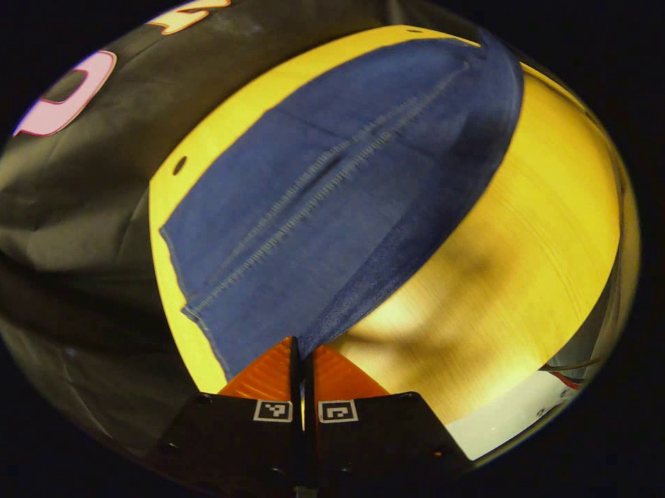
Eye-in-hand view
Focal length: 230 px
Q: Based on this photo, what's the distance between the spot at pixel (303, 105) and the spot at pixel (390, 301), in cm? A rough figure will do. Spell it out.
A: twenty-eight centimetres
Q: How far are the spot at pixel (344, 269) and the spot at pixel (379, 183) from each other, in cm? A rough figure will do. Spell it out.
A: eight centimetres
Q: What's the depth to the spot at pixel (365, 333), in cm? A rough figure will do. Spell it out.
A: fourteen centimetres
